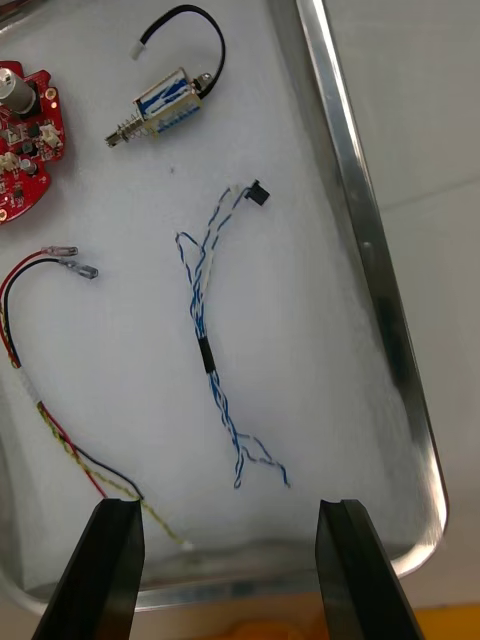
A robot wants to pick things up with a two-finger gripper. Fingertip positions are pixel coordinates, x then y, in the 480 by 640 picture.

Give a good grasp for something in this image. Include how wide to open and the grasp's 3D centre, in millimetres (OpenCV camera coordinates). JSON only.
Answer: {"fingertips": [[141, 77], [176, 150]], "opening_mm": 42, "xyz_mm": [-37, -106, 202]}

